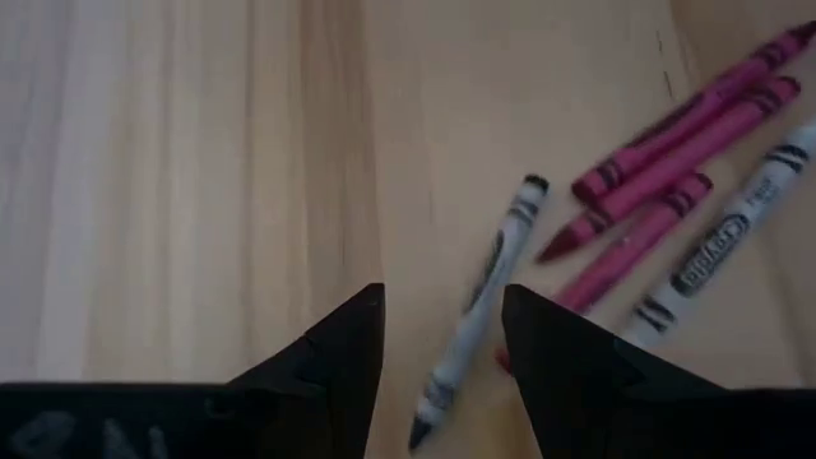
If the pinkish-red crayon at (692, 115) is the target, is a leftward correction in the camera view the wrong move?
Yes
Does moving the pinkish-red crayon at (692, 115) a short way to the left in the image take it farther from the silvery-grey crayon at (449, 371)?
No
